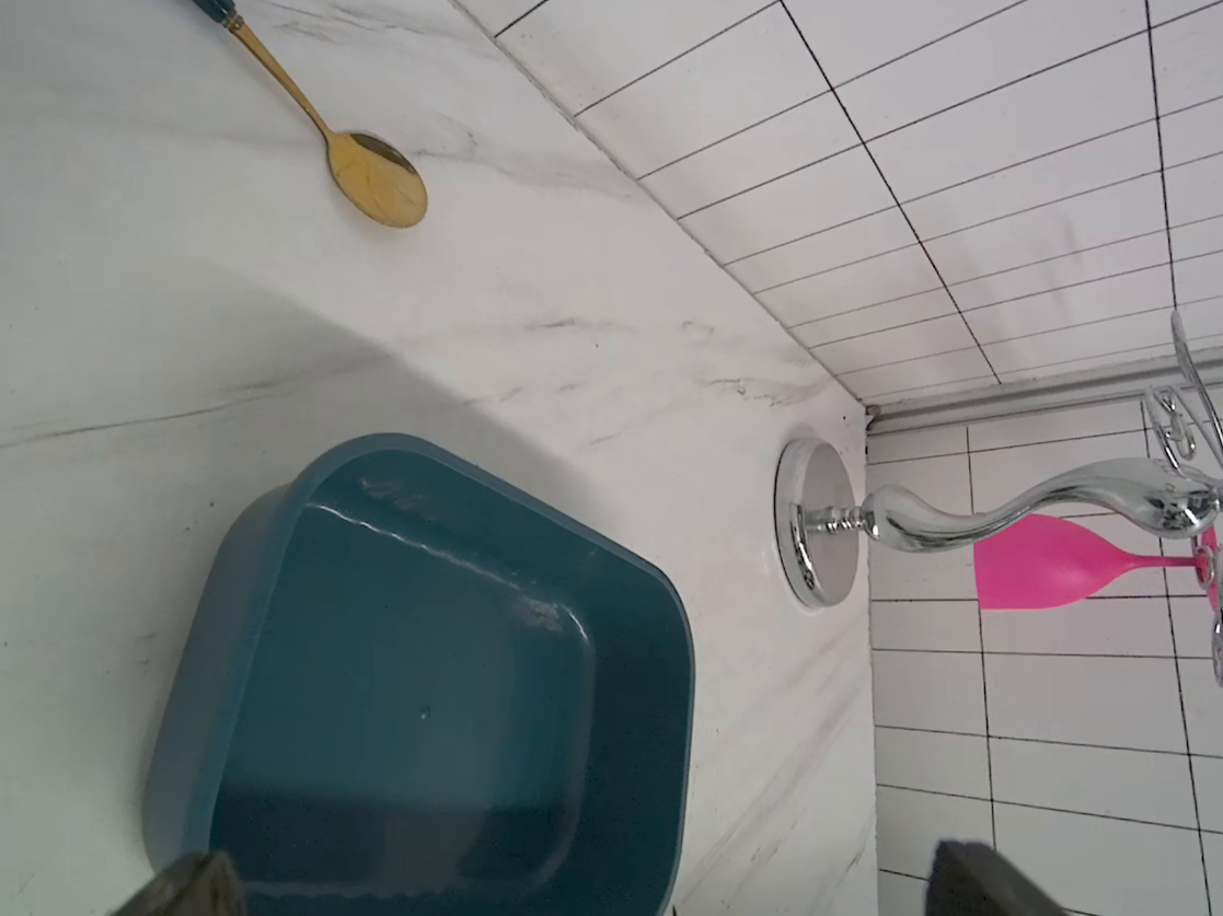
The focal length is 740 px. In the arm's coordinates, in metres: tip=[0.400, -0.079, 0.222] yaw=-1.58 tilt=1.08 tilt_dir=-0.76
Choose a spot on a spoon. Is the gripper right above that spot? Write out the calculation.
Spoon: pixel (376, 175)
Where the gripper would land: (13, 750)
Error right in the picture ≈ 0.105 m
Error up in the picture ≈ 0.228 m
Picture right, in the arm's axes = (cos(yaw), sin(yaw)) = (cos(-1.58), sin(-1.58)) = (-0.009, -1.000)
Picture up, in the arm's axes = (-sin(yaw), cos(yaw)) = (1.000, -0.009)
Move = error right · picture right + error up · picture up = 0.105 · (-0.009, -1.000) + 0.228 · (1.000, -0.009) = (0.227, -0.107) m
Target = tip + move = (0.400, -0.079) + (0.227, -0.107) = (0.627, -0.186) m
Distance to move = √(0.227² + (-0.107)²) = 0.251 m
Lined up (within 0.02 m)? 0.251 ≥ 0.02, so no
